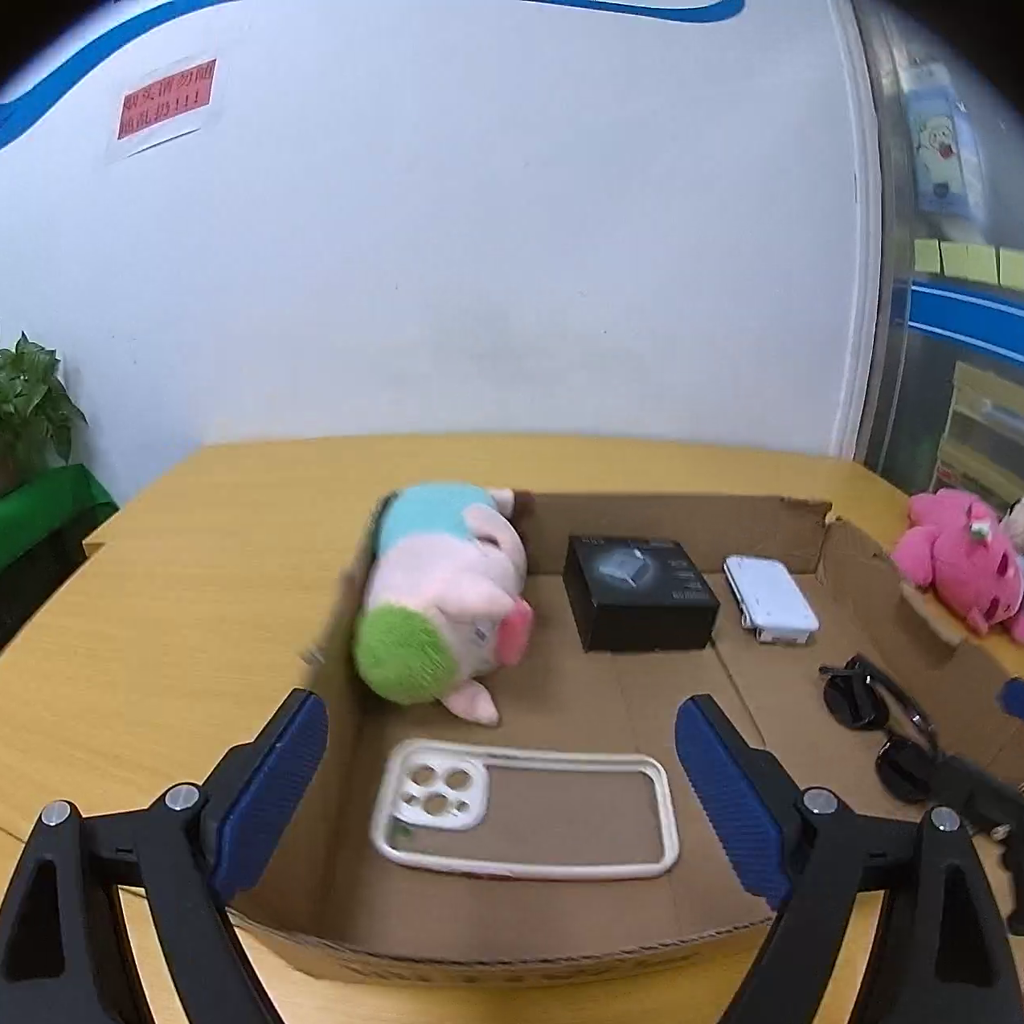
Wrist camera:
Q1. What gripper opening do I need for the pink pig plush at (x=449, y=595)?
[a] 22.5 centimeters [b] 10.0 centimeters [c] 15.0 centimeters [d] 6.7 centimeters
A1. b

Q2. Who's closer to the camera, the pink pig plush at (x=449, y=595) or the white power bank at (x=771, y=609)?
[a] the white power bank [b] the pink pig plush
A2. b

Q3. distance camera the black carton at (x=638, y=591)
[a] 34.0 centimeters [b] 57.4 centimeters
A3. a

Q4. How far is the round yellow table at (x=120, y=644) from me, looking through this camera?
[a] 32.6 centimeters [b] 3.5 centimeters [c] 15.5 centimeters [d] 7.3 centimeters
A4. a

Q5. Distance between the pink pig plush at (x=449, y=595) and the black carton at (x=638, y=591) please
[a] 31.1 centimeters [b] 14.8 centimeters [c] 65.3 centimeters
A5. b

